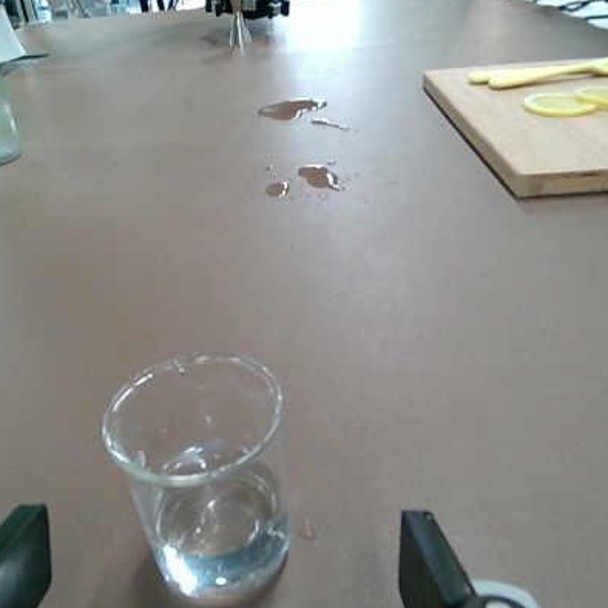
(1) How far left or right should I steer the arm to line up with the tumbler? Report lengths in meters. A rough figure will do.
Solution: 0.01 m left, approximately.
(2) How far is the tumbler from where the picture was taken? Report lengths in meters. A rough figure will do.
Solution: I'd estimate 0.18 m.
